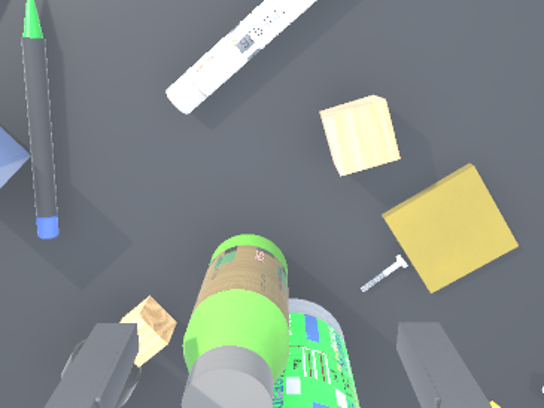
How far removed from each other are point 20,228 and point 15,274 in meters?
0.03

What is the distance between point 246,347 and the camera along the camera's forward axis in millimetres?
163

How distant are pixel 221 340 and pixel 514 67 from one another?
0.18 metres

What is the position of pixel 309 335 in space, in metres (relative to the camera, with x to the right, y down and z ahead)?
(0.018, 0.063, 0.224)

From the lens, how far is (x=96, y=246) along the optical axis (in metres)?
0.25

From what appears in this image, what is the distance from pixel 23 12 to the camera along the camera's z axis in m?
0.21

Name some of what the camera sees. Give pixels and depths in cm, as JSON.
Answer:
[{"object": "block", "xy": [359, 134], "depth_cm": 20.1}, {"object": "pen", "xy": [39, 122], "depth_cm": 22.0}, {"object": "bolt", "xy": [385, 273], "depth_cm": 24.5}, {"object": "marker", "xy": [276, 12], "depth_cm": 19.8}, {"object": "tile", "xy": [450, 228], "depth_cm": 23.6}, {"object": "bottle", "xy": [237, 341], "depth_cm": 16.4}]

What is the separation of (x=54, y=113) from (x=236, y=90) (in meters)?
0.09

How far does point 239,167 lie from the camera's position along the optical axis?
0.770ft

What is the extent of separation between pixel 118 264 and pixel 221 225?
61 millimetres

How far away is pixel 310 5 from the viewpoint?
0.20 m

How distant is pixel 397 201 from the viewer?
0.24 meters

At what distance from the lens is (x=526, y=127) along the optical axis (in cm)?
22.6

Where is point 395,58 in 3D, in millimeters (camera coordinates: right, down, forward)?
(59, -69, 217)

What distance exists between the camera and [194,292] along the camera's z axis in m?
0.26
